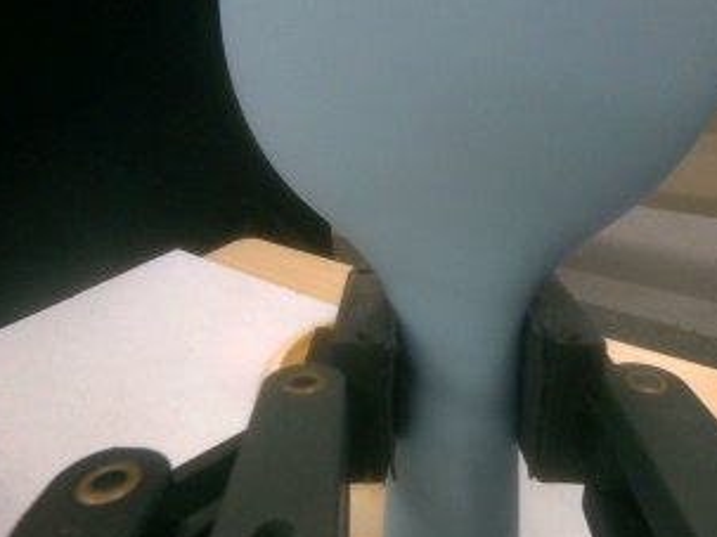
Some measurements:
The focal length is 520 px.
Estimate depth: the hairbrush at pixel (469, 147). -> Estimated at 65 millimeters.
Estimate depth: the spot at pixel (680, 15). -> Estimated at 57 millimeters.
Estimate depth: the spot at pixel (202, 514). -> Estimated at 66 millimeters.
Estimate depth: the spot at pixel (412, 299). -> Estimated at 81 millimeters.
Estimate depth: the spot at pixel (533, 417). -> Estimated at 77 millimeters.
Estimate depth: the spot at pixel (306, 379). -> Estimated at 74 millimeters.
